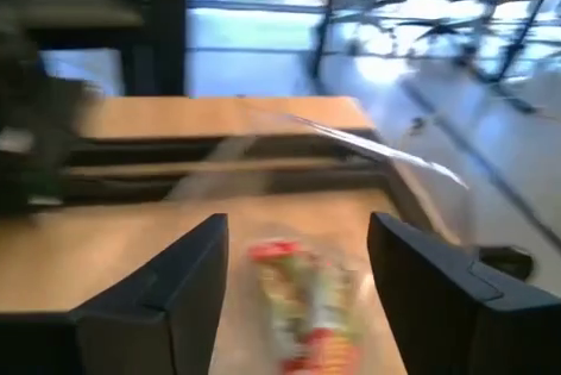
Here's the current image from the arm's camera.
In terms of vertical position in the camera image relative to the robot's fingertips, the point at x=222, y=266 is further down.
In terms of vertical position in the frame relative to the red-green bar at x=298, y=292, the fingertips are further up.
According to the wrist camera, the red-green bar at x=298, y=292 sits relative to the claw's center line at 13 cm down.
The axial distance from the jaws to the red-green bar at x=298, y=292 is 13 cm.
